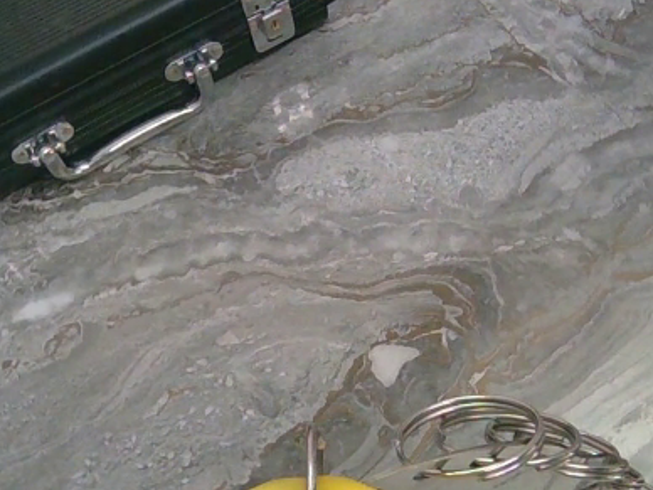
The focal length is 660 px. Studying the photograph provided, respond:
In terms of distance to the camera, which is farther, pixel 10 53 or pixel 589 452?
pixel 10 53

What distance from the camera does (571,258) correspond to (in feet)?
0.996

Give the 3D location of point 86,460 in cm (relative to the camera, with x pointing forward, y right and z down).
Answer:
(28.1, -10.5, 9.4)

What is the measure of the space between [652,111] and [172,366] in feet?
0.890

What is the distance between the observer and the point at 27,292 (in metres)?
0.339

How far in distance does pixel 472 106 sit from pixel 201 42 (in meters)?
0.153

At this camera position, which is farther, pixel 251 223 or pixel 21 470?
pixel 251 223

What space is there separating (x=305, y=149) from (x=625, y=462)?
21.8 centimetres

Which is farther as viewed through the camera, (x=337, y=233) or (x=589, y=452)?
(x=337, y=233)

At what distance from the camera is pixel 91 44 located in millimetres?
340

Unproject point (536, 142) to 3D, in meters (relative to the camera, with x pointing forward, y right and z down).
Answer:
(0.345, 0.107, -0.052)

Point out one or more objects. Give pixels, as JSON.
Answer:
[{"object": "keyring", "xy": [312, 457]}]

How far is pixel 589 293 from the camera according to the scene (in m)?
0.292

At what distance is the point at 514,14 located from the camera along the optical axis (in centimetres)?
40.3

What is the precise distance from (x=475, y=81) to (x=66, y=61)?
0.221 metres

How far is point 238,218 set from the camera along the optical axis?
34.6cm

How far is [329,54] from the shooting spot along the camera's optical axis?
408 mm

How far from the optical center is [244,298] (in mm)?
316
